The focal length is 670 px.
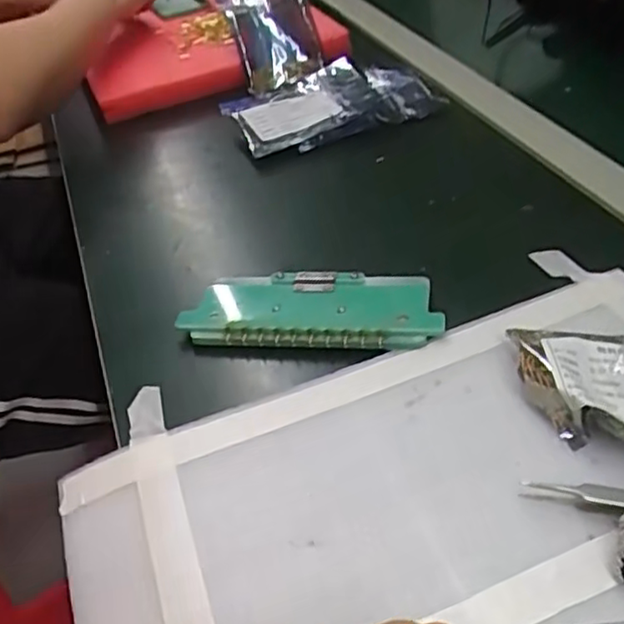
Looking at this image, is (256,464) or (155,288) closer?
(256,464)

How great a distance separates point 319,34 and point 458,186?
239mm

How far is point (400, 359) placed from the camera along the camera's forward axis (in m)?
0.369

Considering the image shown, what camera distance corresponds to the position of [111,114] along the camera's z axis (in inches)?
26.11

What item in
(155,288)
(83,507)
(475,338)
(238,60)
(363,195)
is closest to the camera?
(83,507)

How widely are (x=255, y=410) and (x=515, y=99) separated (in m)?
0.995

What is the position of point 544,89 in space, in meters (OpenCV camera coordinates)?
(0.400, -0.383, 1.150)

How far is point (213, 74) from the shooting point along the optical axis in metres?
0.671

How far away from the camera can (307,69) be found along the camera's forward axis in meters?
0.670

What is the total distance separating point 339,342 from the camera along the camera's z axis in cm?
38.2

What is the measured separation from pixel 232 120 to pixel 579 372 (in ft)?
1.288

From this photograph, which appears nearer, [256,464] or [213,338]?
[256,464]

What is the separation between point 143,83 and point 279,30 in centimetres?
14.6

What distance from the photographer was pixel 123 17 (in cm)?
70.5

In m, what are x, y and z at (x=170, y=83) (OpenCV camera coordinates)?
(-0.141, -0.229, 0.668)

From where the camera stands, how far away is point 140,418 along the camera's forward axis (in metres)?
0.368

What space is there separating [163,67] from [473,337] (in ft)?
1.534

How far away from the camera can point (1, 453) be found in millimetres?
714

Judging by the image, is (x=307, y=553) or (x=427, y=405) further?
(x=427, y=405)

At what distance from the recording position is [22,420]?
0.681 metres

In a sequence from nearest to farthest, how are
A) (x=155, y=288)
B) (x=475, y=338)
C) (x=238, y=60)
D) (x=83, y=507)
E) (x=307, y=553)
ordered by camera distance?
1. (x=307, y=553)
2. (x=83, y=507)
3. (x=475, y=338)
4. (x=155, y=288)
5. (x=238, y=60)

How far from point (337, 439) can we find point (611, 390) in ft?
0.441

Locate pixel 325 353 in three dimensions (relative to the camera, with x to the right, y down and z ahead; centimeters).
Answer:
(0.8, 2.4, 38.8)
